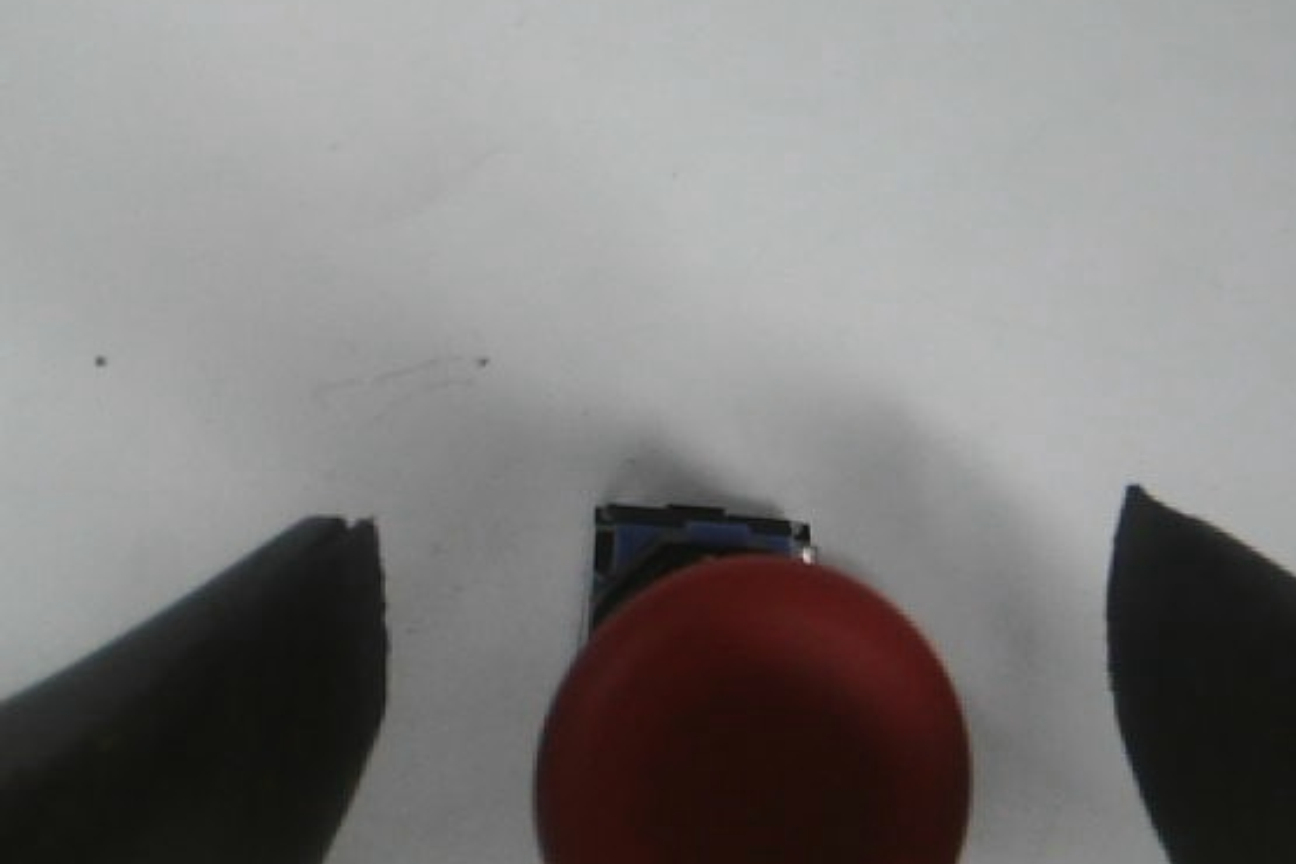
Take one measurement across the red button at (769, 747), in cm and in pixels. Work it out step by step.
Real size ≈ 3.8 cm
Edges: (542, 747), (967, 747)
Apparent size = 967 - 542 = 425 px
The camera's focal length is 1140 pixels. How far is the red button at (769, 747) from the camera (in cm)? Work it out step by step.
Depth = focal length * real size / apparent size = 1140 * 3.8 / 425 = 10.2 cm
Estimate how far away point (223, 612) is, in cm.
8.6
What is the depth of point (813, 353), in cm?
18.0
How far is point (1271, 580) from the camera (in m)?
0.09
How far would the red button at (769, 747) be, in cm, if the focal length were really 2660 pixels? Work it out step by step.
Depth = focal length * real size / apparent size = 2660 * 3.8 / 425 = 23.8 cm
